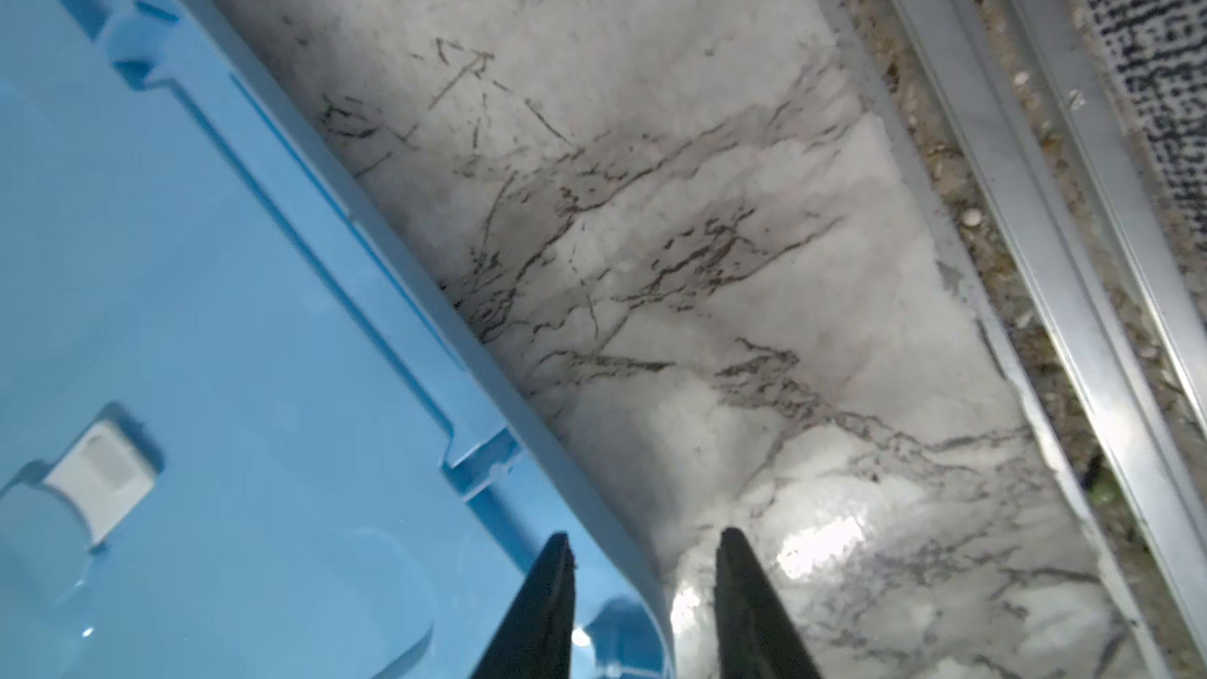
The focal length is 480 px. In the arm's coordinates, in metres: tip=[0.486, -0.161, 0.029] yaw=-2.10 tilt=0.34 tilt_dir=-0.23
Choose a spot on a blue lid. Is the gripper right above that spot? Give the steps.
Blue lid: at (204, 303)
Going straight down, the gripper lands at: (637, 514)
Offset right in the picture ≈ -0.095 m
Offset up in the picture ≈ 0.045 m
Picture right, in the arm's axes = (cos(yaw), sin(yaw)) = (cos(-2.10), sin(-2.10)) = (-0.505, -0.863)
Picture up, in the arm's axes = (-sin(yaw), cos(yaw)) = (0.863, -0.505)
Move = offset right · picture right + offset up · picture up = -0.095 · (-0.505, -0.863) + 0.045 · (0.863, -0.505) = (0.087, 0.059) m
Target = tip + move = (0.486, -0.161) + (0.087, 0.059) = (0.573, -0.102) m
Length of the move = √(0.087² + 0.059²) = 0.105 m
Lined up (within 0.02 m)? 0.105 ≥ 0.02, so no
